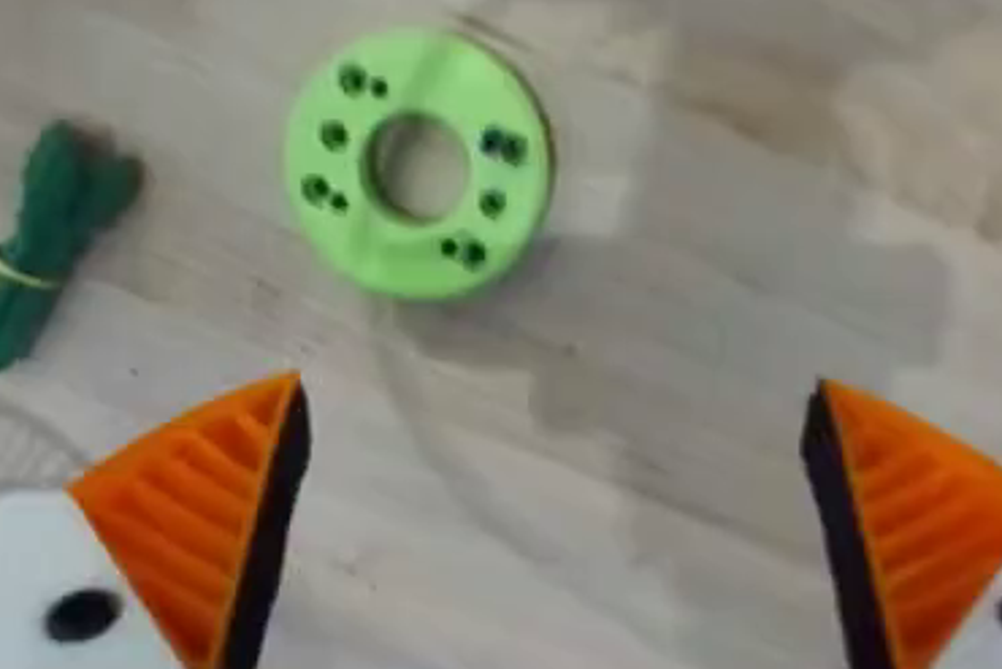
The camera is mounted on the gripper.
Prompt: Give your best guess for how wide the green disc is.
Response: approximately 8.9 cm

